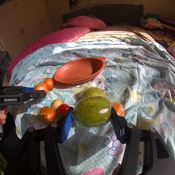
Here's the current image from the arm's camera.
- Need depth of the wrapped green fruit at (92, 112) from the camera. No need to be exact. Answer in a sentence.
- The depth is 93 mm.
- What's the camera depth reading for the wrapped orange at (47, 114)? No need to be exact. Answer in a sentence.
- Its depth is about 156 mm.
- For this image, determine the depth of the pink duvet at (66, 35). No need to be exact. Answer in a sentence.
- It's roughly 600 mm from the lens.
